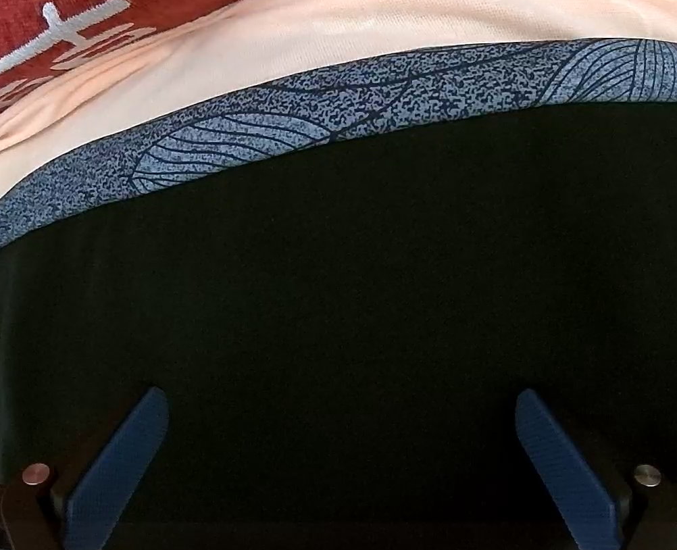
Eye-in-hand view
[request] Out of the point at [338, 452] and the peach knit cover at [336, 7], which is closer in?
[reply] point at [338, 452]
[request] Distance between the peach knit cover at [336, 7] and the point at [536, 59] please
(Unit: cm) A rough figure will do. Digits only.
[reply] 9
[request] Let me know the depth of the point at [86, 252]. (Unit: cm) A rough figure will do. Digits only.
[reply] 15
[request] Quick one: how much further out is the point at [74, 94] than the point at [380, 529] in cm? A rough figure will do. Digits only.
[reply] 10
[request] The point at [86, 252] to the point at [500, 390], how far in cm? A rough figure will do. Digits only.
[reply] 16
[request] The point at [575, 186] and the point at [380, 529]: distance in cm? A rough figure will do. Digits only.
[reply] 12
